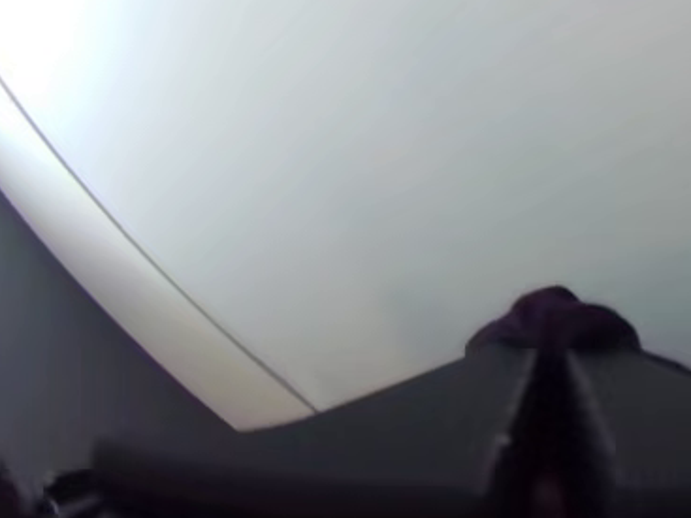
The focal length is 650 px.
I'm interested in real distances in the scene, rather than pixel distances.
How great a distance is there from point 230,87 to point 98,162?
0.50 meters

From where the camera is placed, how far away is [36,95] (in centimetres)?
117.8

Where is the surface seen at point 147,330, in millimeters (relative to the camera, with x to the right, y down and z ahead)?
(-540, 197, 1681)

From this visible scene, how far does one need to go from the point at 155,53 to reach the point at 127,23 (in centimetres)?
6.6

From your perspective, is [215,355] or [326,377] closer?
[326,377]

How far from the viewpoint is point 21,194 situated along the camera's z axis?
1620 millimetres

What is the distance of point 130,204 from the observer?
1.21 metres

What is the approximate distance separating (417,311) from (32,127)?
943 mm

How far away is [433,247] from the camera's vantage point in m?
0.80

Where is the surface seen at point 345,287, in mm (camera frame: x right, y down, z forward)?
(-1, 42, 970)

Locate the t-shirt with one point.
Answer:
(558, 321)

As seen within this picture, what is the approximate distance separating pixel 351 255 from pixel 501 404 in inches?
33.04

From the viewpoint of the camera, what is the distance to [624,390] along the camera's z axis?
6.6cm

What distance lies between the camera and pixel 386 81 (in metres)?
0.66

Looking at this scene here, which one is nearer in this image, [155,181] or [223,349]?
[155,181]

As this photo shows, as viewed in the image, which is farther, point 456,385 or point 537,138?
point 537,138

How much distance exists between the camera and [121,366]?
70.42 inches

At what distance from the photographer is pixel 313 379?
127.4 centimetres
